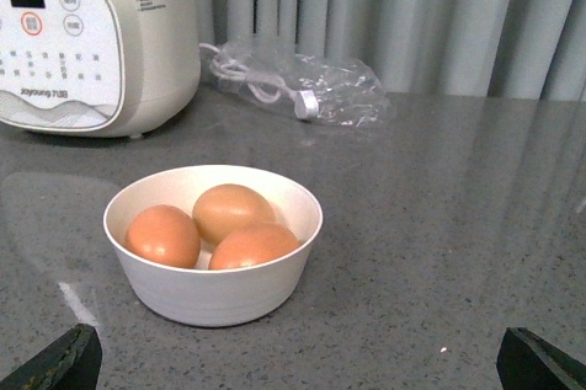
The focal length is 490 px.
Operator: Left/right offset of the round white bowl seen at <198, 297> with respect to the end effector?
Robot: left: 3.3 cm
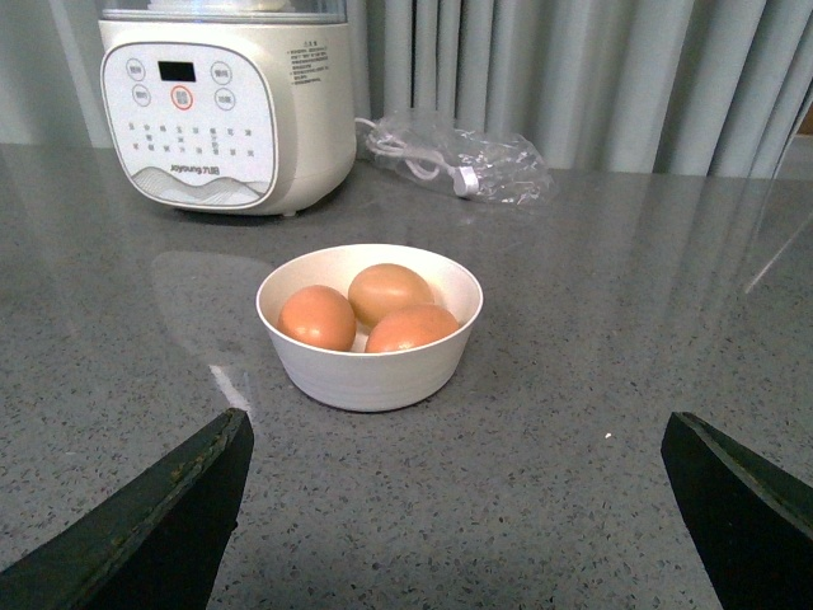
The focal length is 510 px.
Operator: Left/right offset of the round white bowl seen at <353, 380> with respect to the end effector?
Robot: left: 3.3 cm
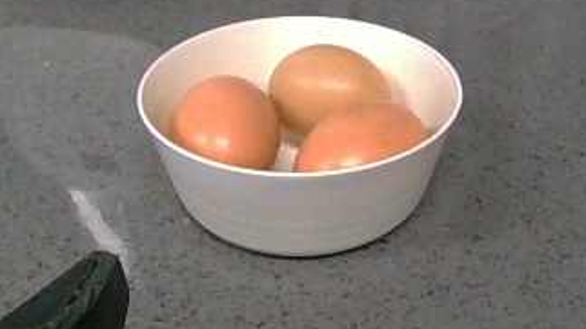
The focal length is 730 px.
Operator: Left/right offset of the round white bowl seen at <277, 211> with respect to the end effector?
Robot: left: 3.1 cm
